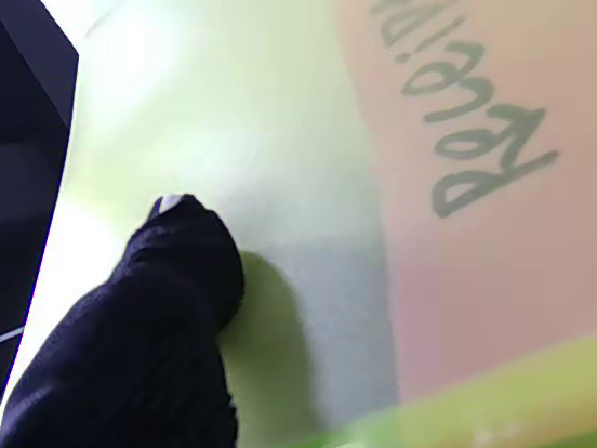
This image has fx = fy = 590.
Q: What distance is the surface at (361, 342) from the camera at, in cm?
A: The distance between the lens and the surface at (361, 342) is 10.1 cm.
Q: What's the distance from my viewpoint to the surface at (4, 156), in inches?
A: The surface at (4, 156) is at a depth of 98.8 in.
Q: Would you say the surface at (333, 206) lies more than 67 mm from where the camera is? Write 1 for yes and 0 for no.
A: 1
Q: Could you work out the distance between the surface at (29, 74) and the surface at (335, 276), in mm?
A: Straight-line distance, the surface at (29, 74) to the surface at (335, 276): 2824 mm.
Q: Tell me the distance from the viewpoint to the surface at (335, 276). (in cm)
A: Relative to the camera, the surface at (335, 276) sits at a depth of 11.1 cm.
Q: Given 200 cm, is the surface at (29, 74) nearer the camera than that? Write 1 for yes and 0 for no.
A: 0
